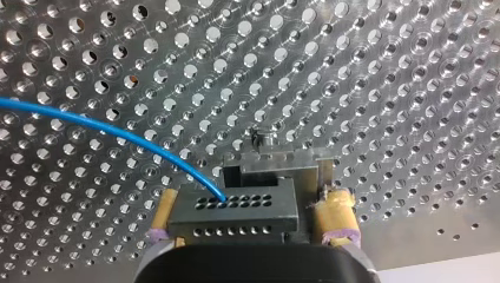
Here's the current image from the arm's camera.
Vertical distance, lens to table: 22.9 centimeters
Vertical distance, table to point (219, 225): 14.4 centimeters
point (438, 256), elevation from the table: 0.0 centimeters
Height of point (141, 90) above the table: 0.0 centimeters
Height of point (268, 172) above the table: 12.5 centimeters
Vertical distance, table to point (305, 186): 12.5 centimeters
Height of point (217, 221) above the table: 14.3 centimeters
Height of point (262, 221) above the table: 14.5 centimeters
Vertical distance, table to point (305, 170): 12.4 centimeters
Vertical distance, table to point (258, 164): 12.0 centimeters
